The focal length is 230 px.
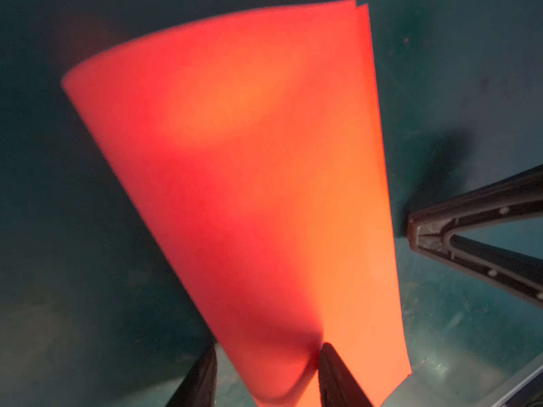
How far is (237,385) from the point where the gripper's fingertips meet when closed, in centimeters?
2.9

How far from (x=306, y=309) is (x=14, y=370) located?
100 mm

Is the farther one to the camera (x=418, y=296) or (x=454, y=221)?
(x=418, y=296)

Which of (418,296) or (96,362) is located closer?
(96,362)

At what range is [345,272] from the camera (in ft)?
0.34

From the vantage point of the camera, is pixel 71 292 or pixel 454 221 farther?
pixel 454 221

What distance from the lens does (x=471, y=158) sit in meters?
0.12

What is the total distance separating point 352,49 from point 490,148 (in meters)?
0.10

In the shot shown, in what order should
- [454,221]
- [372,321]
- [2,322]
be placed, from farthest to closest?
[372,321], [454,221], [2,322]

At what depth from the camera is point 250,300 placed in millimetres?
85

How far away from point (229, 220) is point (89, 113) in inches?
1.80

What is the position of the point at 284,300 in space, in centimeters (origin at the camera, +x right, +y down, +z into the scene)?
(0.5, 3.7, 9.0)

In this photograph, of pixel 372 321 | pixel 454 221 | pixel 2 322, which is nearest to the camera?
pixel 2 322

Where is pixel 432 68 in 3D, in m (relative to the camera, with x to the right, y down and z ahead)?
(0.066, -0.052, 0.097)

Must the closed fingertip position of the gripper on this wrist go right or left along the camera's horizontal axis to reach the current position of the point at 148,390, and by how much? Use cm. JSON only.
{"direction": "left", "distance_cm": 4.7}

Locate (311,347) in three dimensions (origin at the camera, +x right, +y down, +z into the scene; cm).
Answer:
(1.8, 5.9, 9.7)

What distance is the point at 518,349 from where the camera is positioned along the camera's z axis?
0.735 feet

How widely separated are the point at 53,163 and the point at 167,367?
77 mm

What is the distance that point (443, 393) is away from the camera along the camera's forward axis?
188 millimetres

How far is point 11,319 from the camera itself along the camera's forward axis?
6.4cm

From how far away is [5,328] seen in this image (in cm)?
6.4

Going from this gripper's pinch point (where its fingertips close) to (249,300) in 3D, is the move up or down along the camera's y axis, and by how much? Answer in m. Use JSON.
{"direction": "up", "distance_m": 0.021}

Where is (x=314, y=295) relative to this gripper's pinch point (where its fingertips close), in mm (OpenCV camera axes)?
(20, -19, 5)

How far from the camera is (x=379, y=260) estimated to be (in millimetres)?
113

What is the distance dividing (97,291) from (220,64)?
7.5 centimetres

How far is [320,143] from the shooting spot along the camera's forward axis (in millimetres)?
83

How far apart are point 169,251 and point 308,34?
0.08 metres
